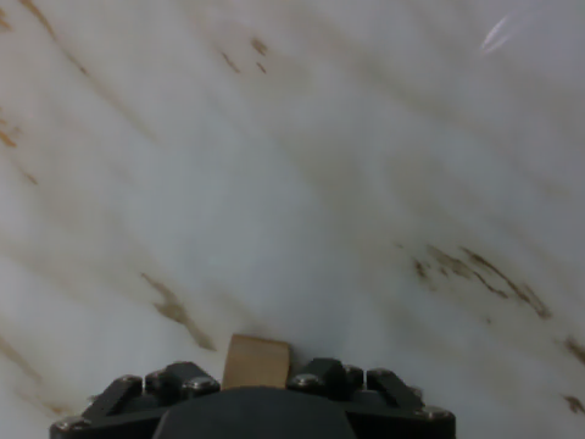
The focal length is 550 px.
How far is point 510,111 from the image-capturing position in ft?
0.95

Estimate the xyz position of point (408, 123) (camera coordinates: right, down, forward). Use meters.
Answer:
(0.060, -0.049, 0.288)

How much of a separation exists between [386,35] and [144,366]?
214 mm

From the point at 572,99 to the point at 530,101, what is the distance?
0.02 metres

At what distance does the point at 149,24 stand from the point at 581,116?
227 mm

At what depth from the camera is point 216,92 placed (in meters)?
0.28

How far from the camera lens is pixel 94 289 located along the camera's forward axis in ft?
0.94

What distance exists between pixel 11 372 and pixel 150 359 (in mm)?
75

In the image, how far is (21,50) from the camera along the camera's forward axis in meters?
0.28

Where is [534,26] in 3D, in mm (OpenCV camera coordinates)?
(123, -98, 287)

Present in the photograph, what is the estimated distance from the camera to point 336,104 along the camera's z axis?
286 mm

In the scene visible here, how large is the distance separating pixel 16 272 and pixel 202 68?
0.478 feet

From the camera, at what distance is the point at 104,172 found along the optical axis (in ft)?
0.93

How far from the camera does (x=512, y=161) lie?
291mm

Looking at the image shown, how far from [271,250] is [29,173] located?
0.13m

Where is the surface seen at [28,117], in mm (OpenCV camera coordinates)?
(-138, -53, 282)

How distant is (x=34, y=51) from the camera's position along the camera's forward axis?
11.01 inches

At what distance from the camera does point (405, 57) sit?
0.938 feet
